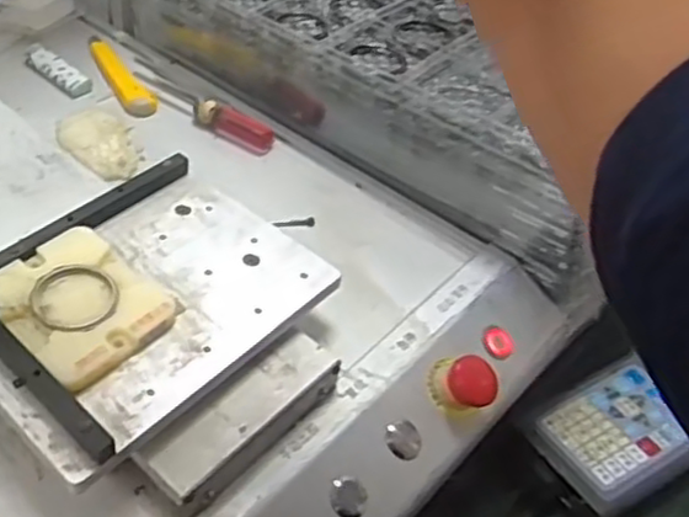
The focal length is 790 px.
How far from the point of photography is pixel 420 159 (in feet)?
1.904

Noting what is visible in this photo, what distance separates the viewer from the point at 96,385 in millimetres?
388

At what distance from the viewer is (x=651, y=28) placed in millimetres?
241

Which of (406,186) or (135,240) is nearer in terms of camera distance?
(135,240)

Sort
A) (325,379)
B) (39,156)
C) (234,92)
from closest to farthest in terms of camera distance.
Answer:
1. (325,379)
2. (39,156)
3. (234,92)

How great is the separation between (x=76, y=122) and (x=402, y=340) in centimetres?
30.7

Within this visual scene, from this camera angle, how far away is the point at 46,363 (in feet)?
1.244

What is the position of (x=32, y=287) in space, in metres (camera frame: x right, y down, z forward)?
(-0.172, 0.017, 0.414)

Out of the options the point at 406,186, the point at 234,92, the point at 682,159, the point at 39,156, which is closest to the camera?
the point at 682,159

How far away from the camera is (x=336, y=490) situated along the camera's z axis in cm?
43.5

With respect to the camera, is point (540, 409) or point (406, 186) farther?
point (540, 409)

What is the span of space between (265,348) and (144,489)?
0.321 ft

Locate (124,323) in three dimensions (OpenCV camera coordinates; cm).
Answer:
(-11.7, 3.4, 40.8)

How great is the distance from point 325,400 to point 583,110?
0.253 m

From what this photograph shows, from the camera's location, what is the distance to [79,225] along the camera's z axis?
17.76 inches

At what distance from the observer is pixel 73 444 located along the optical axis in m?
0.365

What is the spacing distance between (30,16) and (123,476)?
0.467 meters

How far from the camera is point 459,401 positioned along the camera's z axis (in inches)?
18.96

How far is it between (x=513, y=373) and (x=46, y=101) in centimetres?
41.5

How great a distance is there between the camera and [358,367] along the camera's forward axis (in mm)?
482

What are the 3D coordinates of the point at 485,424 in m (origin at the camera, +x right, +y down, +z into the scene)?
(0.076, 0.094, 0.495)

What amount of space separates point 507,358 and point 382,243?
107 mm

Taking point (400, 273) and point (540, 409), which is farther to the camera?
point (540, 409)
